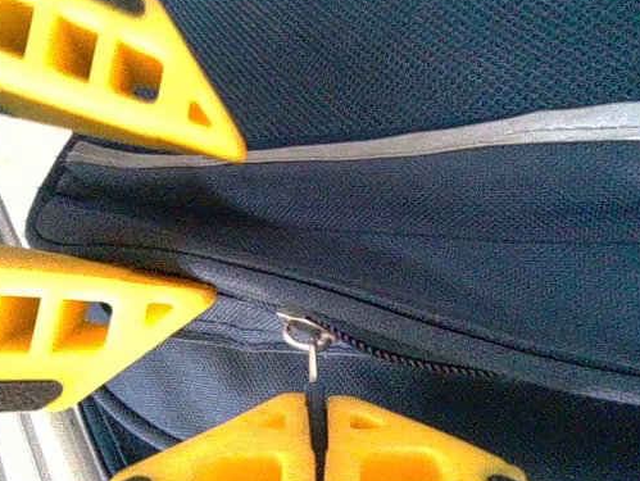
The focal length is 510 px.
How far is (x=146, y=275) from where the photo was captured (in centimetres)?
11.2

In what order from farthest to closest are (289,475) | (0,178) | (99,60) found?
1. (0,178)
2. (99,60)
3. (289,475)

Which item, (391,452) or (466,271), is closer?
(391,452)

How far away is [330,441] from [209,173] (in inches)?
3.24

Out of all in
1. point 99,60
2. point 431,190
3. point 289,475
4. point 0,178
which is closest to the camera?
point 289,475

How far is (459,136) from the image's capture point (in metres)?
0.11

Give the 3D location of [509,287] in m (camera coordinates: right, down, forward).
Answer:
(0.038, 0.010, 0.102)

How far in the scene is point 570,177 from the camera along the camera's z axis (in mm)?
97

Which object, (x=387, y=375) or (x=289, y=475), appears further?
(x=387, y=375)

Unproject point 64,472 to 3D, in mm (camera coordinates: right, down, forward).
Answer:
(-135, 122, 263)

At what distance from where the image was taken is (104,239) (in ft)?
0.42

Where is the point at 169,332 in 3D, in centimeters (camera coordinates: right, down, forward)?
(-3.1, 1.9, 10.5)

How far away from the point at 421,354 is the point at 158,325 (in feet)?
0.18

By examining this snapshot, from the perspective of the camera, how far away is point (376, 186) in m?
0.12

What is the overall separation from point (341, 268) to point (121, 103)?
5.6 centimetres

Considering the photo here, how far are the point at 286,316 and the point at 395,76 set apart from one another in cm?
6.1

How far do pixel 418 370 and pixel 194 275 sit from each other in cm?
5.5

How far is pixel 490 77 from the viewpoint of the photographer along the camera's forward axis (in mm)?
108

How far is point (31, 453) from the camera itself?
0.914 feet

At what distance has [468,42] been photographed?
0.11m

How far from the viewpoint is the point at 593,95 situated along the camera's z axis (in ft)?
0.32

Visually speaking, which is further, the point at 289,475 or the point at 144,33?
the point at 144,33

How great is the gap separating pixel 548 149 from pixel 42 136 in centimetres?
39.3
